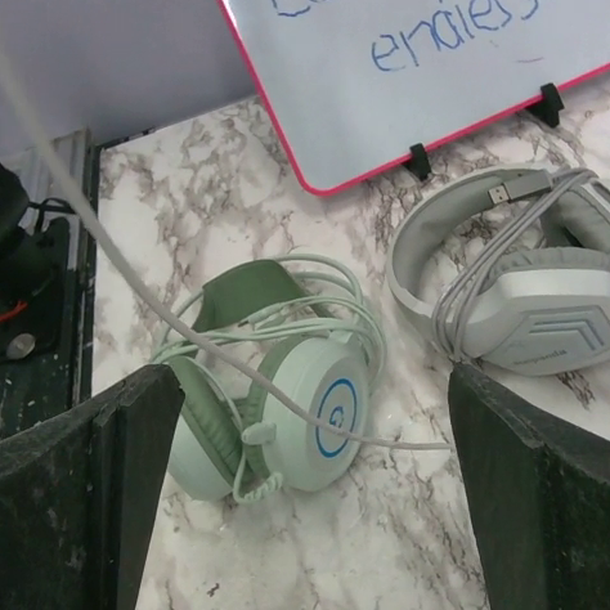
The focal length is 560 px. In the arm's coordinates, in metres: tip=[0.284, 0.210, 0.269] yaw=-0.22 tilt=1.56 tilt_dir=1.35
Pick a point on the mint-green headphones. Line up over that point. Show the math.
Mint-green headphones: pixel (328, 375)
Where the gripper would land: (398, 594)
Offset right in the image ≈ -0.027 m
Offset up in the image ≈ 0.109 m
Image right, in the arm's axes = (cos(yaw), sin(yaw)) = (cos(-0.22), sin(-0.22)) = (0.976, -0.218)
Image up, in the arm's axes = (-sin(yaw), cos(yaw)) = (0.218, 0.976)
Move = offset right × image right + offset up × image up = -0.027 × (0.976, -0.218) + 0.109 × (0.218, 0.976) = (-0.003, 0.112) m
Target = tip + move = (0.284, 0.210) + (-0.003, 0.112) = (0.281, 0.322) m
Distance to move = √((-0.003)² + 0.112²) = 0.112 m
Already lined up (within 0.02 m)? 0.112 ≥ 0.02, so no
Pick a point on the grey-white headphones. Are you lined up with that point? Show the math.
Grey-white headphones: pixel (545, 308)
Where the gripper would land: (398, 594)
Offset right in the image ≈ 0.110 m
Offset up in the image ≈ 0.138 m
Image right, in the arm's axes = (cos(yaw), sin(yaw)) = (cos(-0.22), sin(-0.22)) = (0.976, -0.218)
Image up, in the arm's axes = (-sin(yaw), cos(yaw)) = (0.218, 0.976)
Move = offset right × image right + offset up × image up = 0.110 × (0.976, -0.218) + 0.138 × (0.218, 0.976) = (0.137, 0.111) m
Target = tip + move = (0.284, 0.210) + (0.137, 0.111) = (0.421, 0.321) m
Distance to move = √(0.137² + 0.111²) = 0.176 m
Lined up (within 0.02 m)? 0.176 ≥ 0.02, so no
